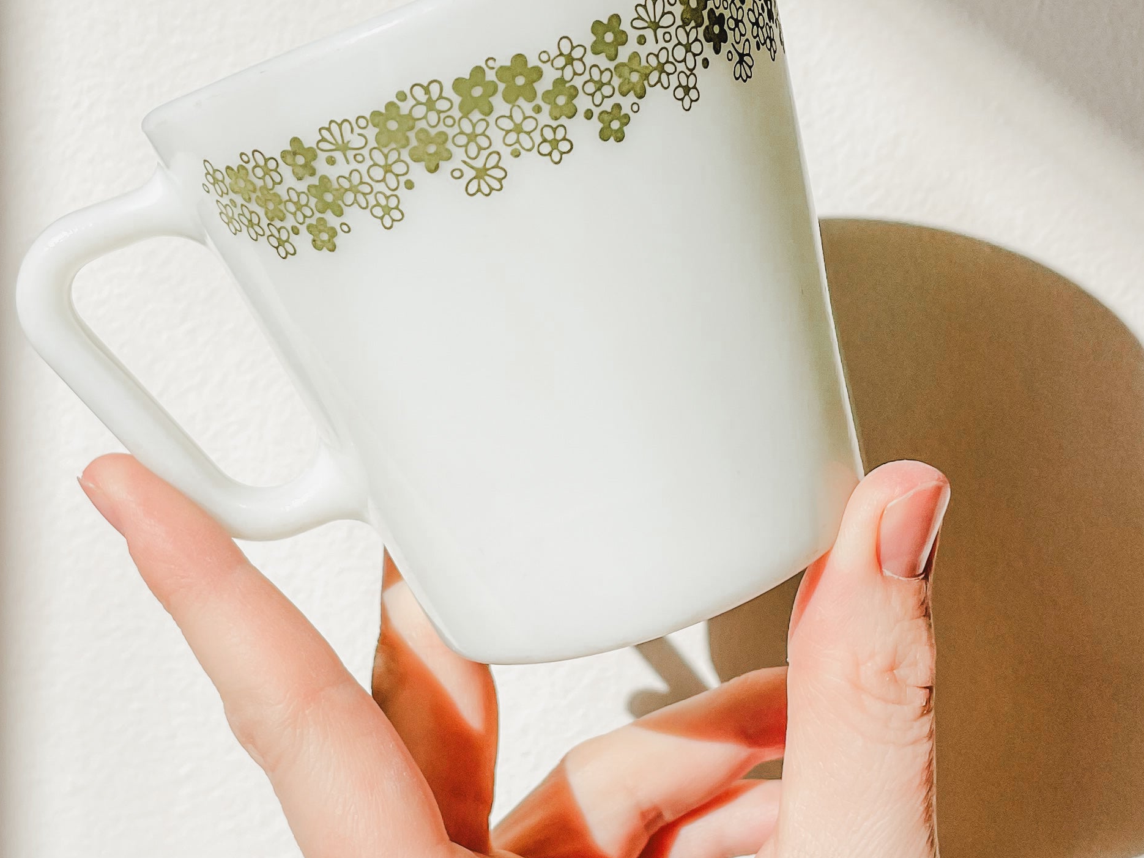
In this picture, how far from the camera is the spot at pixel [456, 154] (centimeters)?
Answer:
20.9
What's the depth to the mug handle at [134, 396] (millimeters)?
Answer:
247
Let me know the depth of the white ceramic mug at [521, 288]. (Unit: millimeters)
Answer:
213
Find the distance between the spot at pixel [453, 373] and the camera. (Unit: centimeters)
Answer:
21.9
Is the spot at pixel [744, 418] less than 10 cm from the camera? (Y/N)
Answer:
N
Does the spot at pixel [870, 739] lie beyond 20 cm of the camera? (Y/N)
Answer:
Y
